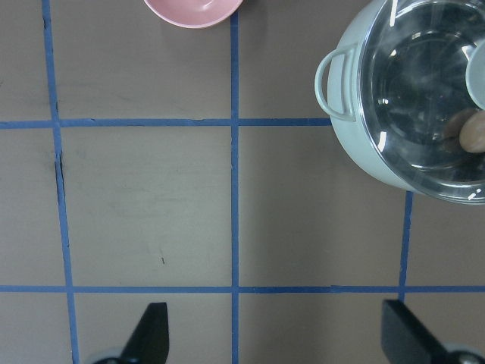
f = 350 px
| fingertip-to-pot located at (x=406, y=73) lateral offset | Right 179 millimeters |
| gripper line-up move for the brown egg located at (x=472, y=134) | Right 246 millimeters; up 87 millimeters |
| fingertips to the pot located at (x=406, y=73) along approach axis | 270 millimeters |
